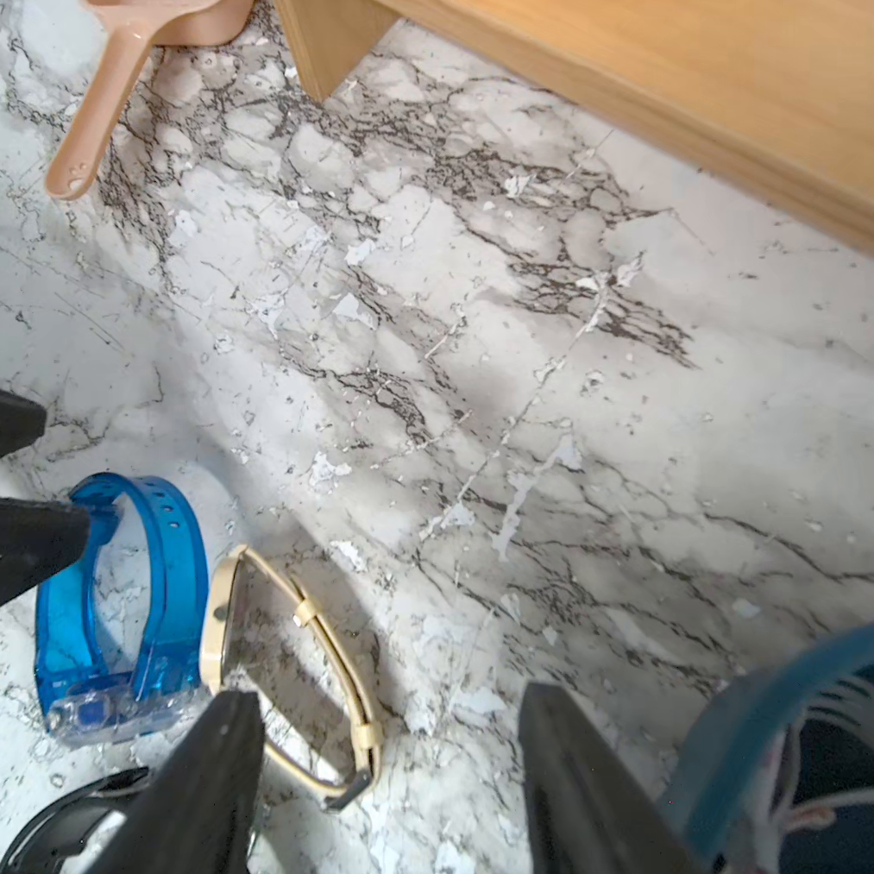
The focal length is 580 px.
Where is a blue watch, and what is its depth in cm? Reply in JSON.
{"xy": [100, 706], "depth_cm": 16.0}
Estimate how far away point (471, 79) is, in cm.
25.0
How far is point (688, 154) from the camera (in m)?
0.146
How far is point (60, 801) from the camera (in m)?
0.163
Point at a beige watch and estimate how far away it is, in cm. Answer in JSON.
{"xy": [215, 633], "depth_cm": 15.6}
